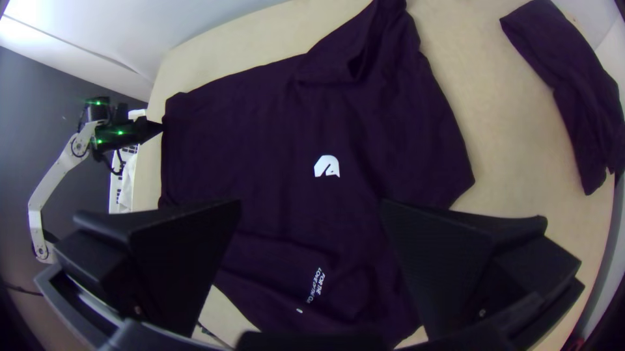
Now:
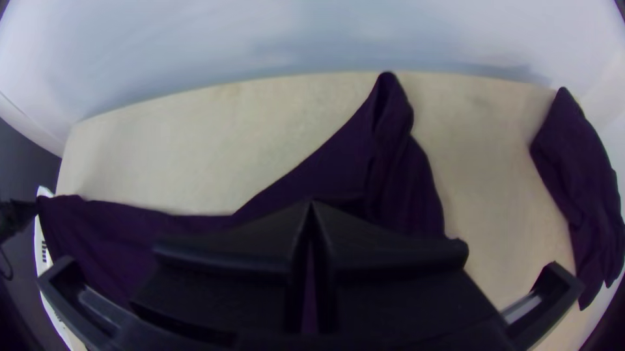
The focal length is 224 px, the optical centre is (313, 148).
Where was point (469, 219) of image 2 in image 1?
[445, 54]
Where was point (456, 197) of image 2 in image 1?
[435, 41]
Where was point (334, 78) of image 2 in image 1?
out of view
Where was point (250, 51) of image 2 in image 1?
out of view
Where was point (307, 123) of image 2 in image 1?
[349, 10]
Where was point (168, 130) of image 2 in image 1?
[264, 26]
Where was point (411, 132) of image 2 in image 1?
[407, 10]
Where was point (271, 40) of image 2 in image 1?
out of view
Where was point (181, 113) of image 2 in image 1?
[272, 16]
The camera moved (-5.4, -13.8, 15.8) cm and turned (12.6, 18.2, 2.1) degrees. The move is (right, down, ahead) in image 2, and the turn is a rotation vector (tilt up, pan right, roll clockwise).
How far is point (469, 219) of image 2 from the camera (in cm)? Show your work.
In image 1: (445, 54)
Lens distortion: too large to triangulate
Depth ≈ 16.0 cm
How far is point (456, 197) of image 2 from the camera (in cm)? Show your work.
In image 1: (435, 41)
Lens distortion: too large to triangulate
Depth ≈ 17.0 cm
